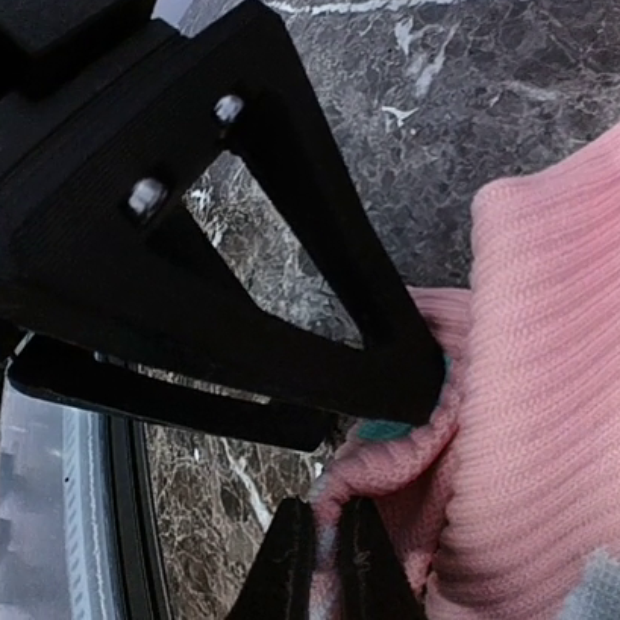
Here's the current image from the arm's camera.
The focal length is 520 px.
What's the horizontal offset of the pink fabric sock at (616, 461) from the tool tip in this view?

right: 4.6 centimeters

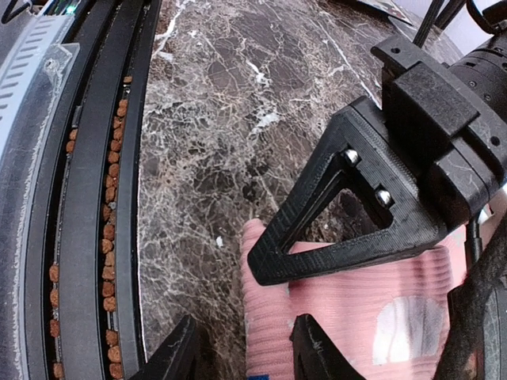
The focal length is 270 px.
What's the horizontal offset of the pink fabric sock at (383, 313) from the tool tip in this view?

right: 7.7 centimeters

